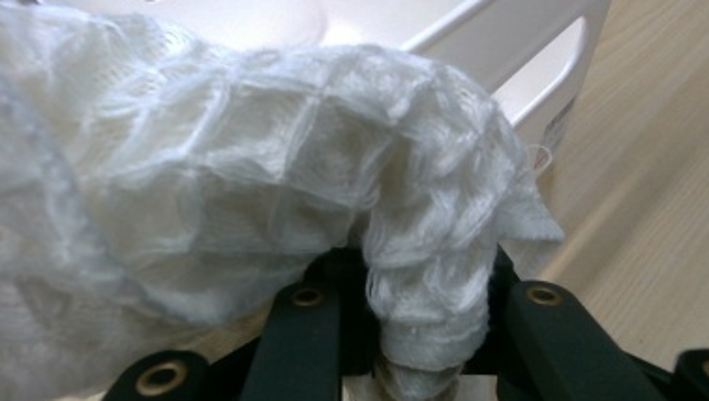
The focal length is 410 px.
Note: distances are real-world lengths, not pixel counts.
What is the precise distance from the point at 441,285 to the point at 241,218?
0.035 m

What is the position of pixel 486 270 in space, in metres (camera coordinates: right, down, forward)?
(0.024, 0.013, 0.071)

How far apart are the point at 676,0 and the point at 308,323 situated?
1.213ft

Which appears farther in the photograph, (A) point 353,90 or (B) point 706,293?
(B) point 706,293

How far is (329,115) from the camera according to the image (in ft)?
0.198

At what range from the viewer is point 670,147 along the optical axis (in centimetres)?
22.3

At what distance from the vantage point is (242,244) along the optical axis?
0.065 m

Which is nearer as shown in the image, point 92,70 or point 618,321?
point 92,70

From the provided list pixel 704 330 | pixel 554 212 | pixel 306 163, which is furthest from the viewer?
pixel 554 212

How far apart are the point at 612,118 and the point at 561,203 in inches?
2.85

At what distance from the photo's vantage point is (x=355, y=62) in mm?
64

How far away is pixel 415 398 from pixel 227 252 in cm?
4.4

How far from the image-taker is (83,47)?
0.065 metres

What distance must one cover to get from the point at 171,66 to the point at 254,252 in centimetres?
3.2

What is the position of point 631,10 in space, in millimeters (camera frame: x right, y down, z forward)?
(206, -142, 295)

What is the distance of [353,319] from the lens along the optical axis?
0.077m

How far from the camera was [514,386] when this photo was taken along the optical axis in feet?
0.224

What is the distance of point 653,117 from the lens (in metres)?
0.237

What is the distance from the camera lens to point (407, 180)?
66mm

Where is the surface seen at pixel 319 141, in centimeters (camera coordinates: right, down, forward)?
(-0.5, -0.9, 6.1)

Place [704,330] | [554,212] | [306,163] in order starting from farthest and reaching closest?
[554,212], [704,330], [306,163]
